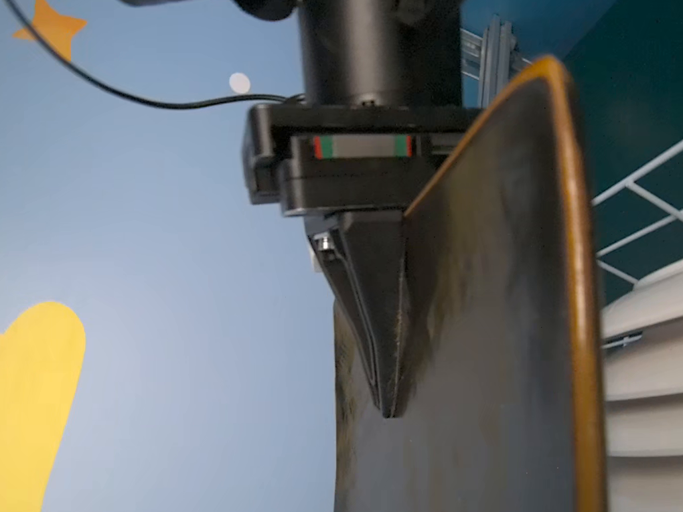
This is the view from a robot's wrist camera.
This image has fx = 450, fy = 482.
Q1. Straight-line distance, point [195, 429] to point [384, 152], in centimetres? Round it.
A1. roughly 41 cm

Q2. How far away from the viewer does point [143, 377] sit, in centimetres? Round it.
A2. roughly 46 cm

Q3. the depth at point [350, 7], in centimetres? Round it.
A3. roughly 14 cm

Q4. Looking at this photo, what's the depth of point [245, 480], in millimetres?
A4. roughly 444 mm

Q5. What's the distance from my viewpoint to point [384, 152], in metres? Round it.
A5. roughly 0.13 m

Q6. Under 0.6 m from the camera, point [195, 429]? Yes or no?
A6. yes

